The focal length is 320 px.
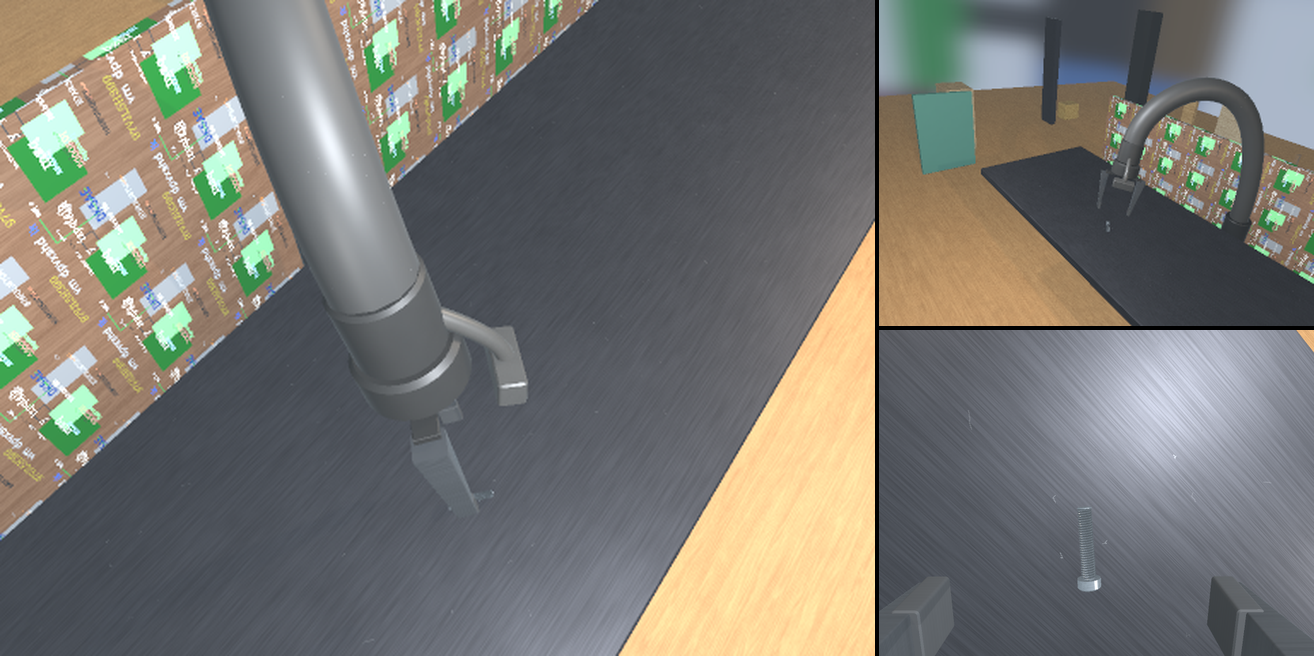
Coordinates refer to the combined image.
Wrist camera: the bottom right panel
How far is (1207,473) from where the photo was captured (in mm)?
185

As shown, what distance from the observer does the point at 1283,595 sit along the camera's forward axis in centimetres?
19.6

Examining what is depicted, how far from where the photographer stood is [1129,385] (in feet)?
0.578

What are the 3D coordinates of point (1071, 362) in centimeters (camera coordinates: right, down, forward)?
(-1.3, -6.9, 17.1)

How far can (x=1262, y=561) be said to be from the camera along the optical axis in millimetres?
193

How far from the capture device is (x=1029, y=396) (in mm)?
169

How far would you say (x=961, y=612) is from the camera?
0.168 m

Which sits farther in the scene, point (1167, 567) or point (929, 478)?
point (1167, 567)

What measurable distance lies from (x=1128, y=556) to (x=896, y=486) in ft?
0.409

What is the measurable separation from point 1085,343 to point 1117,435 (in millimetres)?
51

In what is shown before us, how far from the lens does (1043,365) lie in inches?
6.65

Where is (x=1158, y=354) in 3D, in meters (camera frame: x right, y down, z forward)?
(0.034, -0.076, 0.178)

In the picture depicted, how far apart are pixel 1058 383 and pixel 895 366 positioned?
80 millimetres

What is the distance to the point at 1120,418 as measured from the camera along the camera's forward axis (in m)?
0.176

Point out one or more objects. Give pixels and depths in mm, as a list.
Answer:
- bolt (1087, 552): 167 mm

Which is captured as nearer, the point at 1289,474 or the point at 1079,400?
the point at 1079,400

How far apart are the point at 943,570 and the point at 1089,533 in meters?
0.077
